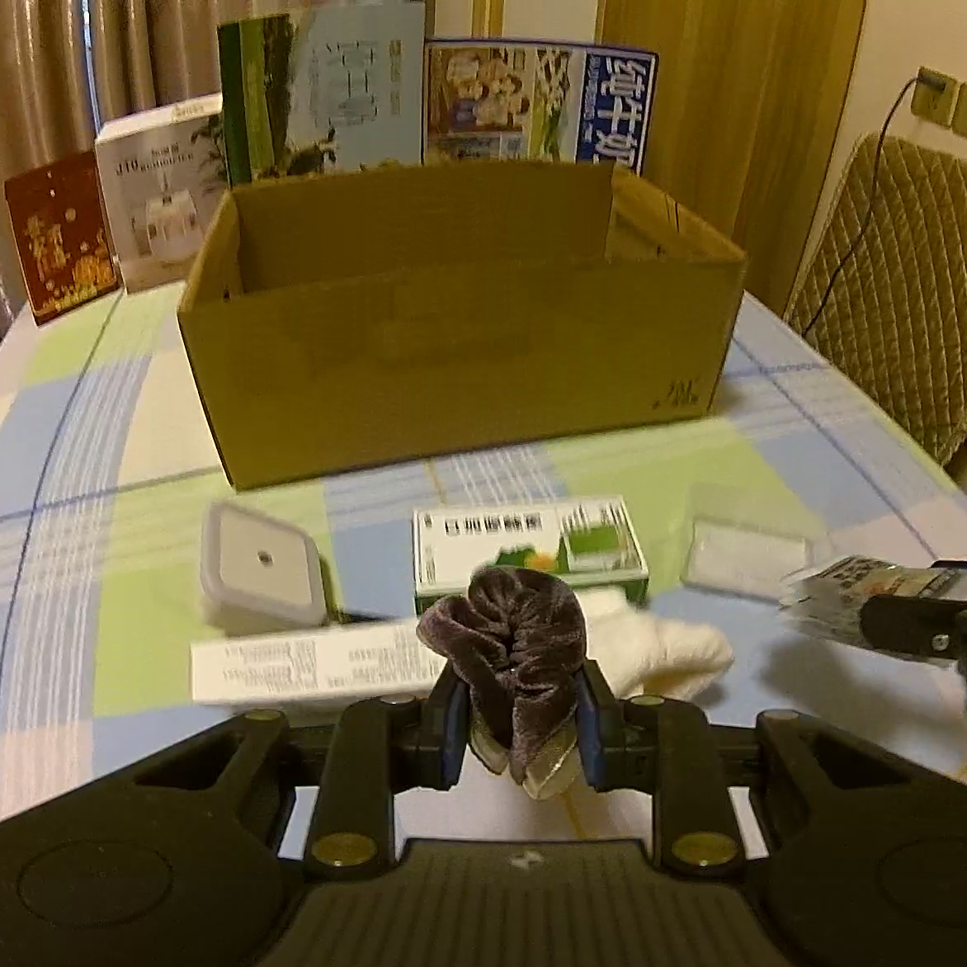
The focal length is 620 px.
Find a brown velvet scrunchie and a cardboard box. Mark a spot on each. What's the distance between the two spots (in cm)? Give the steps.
Brown velvet scrunchie: at (516, 639), depth ≈ 13.9 cm
Cardboard box: at (387, 314), depth ≈ 30.0 cm
Difference across the image ≈ 15.1 cm
Depth difference = 30.0 − 13.9 = 16.1 cm
Total distance = √(difference across the image² + depth difference²) = √(15.1² + 16.1²) = 22.1 cm
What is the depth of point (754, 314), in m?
0.56
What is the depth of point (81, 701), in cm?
24.7
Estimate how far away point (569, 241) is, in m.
0.51
